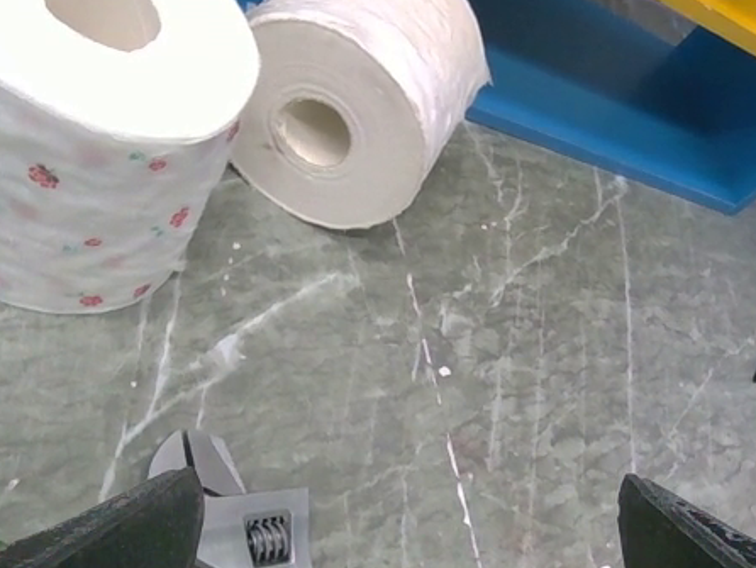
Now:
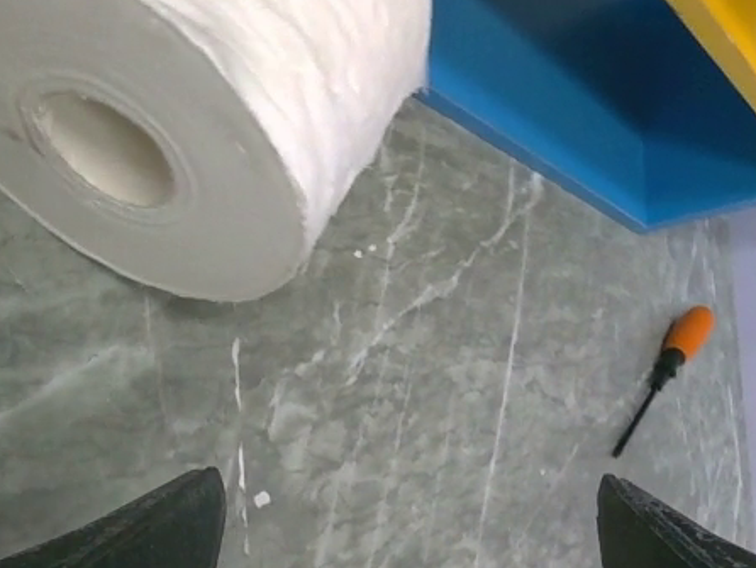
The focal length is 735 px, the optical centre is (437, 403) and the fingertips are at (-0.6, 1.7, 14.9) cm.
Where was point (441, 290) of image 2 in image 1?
[554, 251]
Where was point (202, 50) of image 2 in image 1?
[352, 38]
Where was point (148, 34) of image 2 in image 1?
[326, 42]
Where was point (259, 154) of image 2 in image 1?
[390, 90]
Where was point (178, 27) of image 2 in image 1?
[339, 31]
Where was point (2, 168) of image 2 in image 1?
[263, 173]
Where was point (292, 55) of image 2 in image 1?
[397, 39]
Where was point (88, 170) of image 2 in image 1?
[306, 152]
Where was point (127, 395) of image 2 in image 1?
[346, 301]
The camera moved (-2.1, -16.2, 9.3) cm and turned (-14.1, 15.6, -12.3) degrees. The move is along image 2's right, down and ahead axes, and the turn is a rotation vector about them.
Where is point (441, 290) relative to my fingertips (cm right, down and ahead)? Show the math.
Same point in image 1: (554, 251)
Lens distortion: small
Without the rotation = (554, 251) rotated by (14.1, -15.6, 12.3) degrees = (407, 61)
Shift in y = 61 - 290 = -229 px
Pixels from centre = 61 - 403 = -342 px
Depth = (focal length · move down - pixels from centre · move ahead) / shift = (735 · (-16.2) - (-342) · 9.3) / (-229) = (-11907 - (-3180.6)) / (-229) = -8726.4 / (-229) = 38.1 cm
Right of the camera = (x - centre x) · depth / focal length = (441 - 437) · 38.1 / 735 = 0.2 cm
Down from the camera = (y - centre y) · depth / focal length = (290 - 403) · 38.1 / 735 = -5.9 cm
From the fingertips = (right, down, depth) - fingertips = (0.2, -5.9, 38.1) - (-0.6, 1.7, 14.9) = (0.8, -7.6, 23.2) cm
Is that point where the fingertips would close? no
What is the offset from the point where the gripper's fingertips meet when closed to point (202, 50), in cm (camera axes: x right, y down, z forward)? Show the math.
Same point in image 1: (352, 38)
Lens distortion: small
Without the rotation = (352, 38) rotated by (14.1, -15.6, 12.3) degrees = (227, -297)
Shift in y = -297 - 50 = -347 px
Pixels from centre = -297 - 403 = -700 px
Depth = (focal length · move down - pixels from centre · move ahead) / shift = (735 · (-16.2) - (-700) · 9.3) / (-347) = (-11907 - (-6510)) / (-347) = -5397 / (-347) = 15.6 cm
Right of the camera = (x - centre x) · depth / focal length = (202 - 437) · 15.6 / 735 = -5.0 cm
Down from the camera = (y - centre y) · depth / focal length = (50 - 403) · 15.6 / 735 = -7.5 cm
From the fingertips = (right, down, depth) - fingertips = (-5.0, -7.5, 15.6) - (-0.6, 1.7, 14.9) = (-4.4, -9.2, 0.7) cm
Is that point where the fingertips would close? no
